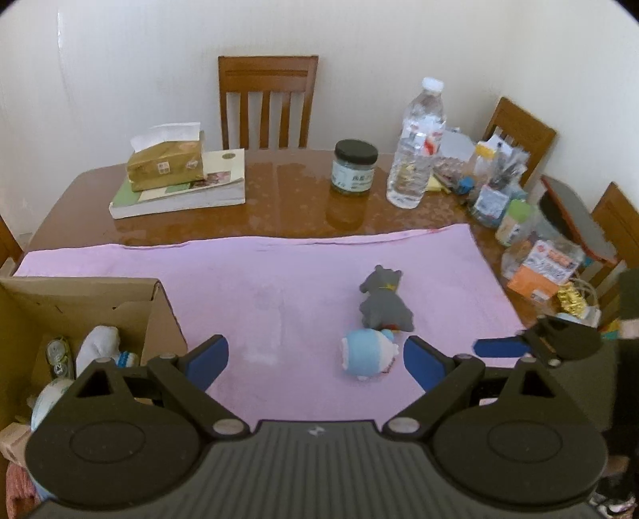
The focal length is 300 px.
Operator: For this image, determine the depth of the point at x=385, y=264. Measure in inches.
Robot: Roughly 15.3 in from the viewpoint.
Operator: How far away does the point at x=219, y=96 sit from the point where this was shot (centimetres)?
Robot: The depth is 99.3 cm.
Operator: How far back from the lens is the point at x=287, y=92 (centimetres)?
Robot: Around 103.3 cm.
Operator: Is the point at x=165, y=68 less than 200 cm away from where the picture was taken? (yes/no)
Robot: yes
